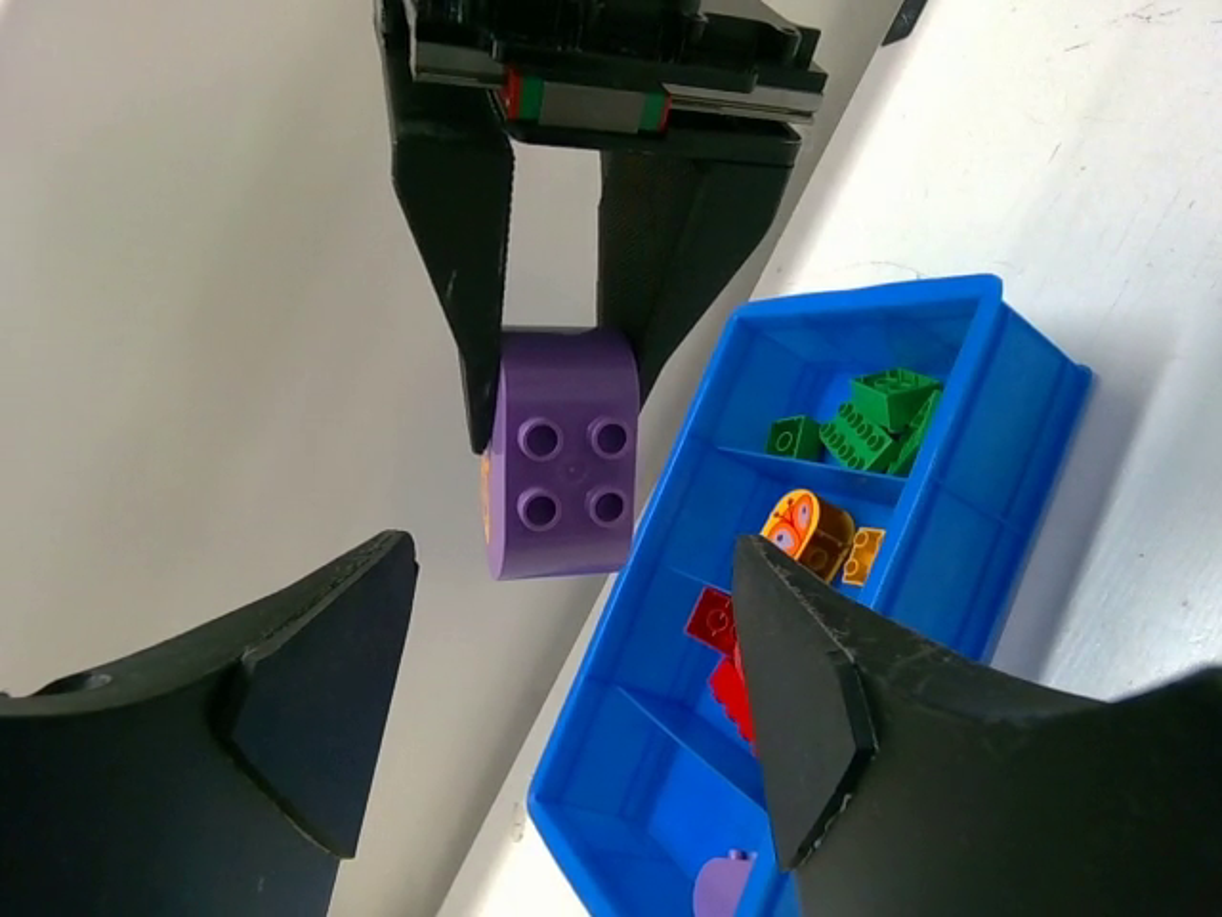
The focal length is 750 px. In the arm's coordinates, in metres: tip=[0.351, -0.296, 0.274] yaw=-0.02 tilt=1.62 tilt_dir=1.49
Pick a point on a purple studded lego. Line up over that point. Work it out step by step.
Purple studded lego: at (562, 449)
Going straight down, the gripper lands at: (1179, 823)
Gap right in the picture ~ -0.003 m
Gap up in the picture ~ 0.028 m
Picture right, in the arm's axes = (cos(yaw), sin(yaw)) = (cos(-0.02), sin(-0.02)) = (1.000, -0.020)
Picture up, in the arm's axes = (-sin(yaw), cos(yaw)) = (0.020, 1.000)
Move = gap right * picture right + gap up * picture up = -0.003 * (1.000, -0.020) + 0.028 * (0.020, 1.000) = (-0.002, 0.028) m
Goal = tip + move = (0.351, -0.296) + (-0.002, 0.028) = (0.349, -0.268) m
Distance to move = sqrt((-0.002)**2 + 0.028**2) = 0.028 m
Lined up before moving (within 0.02 m)? 0.028 >= 0.02, so no
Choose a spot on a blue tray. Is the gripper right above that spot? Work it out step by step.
Blue tray: at (646, 788)
Going straight down, the gripper lands at: (1179, 823)
Gap right in the picture ~ -0.280 m
Gap up in the picture ~ 0.093 m
Picture right, in the arm's axes = (cos(yaw), sin(yaw)) = (cos(-0.02), sin(-0.02)) = (1.000, -0.020)
Picture up, in the arm's axes = (-sin(yaw), cos(yaw)) = (0.020, 1.000)
Move = gap right * picture right + gap up * picture up = -0.280 * (1.000, -0.020) + 0.093 * (0.020, 1.000) = (-0.278, 0.099) m
Goal = tip + move = (0.351, -0.296) + (-0.278, 0.099) = (0.073, -0.197) m
Distance to move = sqrt((-0.278)**2 + 0.099**2) = 0.295 m
Lined up (within 0.02 m)? 0.295 >= 0.02, so no
